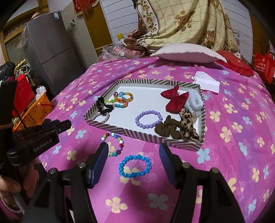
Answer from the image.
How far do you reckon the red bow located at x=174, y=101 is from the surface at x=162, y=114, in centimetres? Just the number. 5.5
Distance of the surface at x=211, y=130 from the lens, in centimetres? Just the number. 21.1
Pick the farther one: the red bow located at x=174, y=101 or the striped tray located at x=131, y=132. red bow
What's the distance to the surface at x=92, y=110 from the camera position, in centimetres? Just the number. 33.7
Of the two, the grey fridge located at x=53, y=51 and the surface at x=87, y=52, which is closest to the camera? grey fridge located at x=53, y=51
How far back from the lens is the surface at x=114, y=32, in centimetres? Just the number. 98.9
